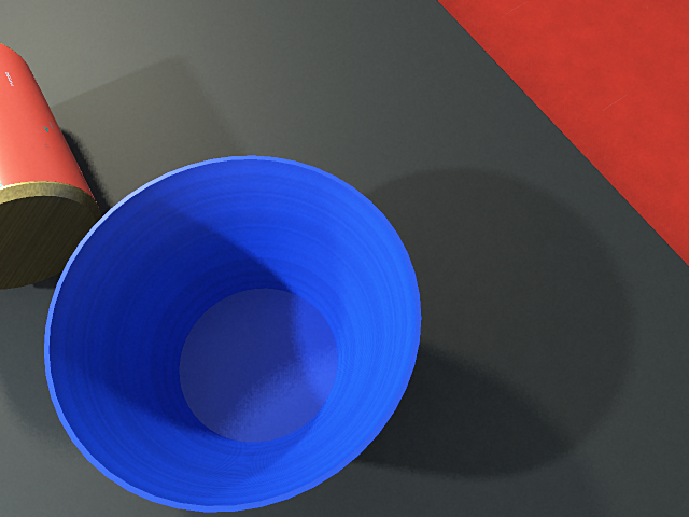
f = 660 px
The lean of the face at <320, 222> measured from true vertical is 28°.
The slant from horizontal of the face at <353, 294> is 62°.
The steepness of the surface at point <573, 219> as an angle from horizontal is 0°.
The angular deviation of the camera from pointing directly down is 26°.
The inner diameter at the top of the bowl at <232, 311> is 14 centimeters.
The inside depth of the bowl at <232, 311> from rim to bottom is 6 centimeters.
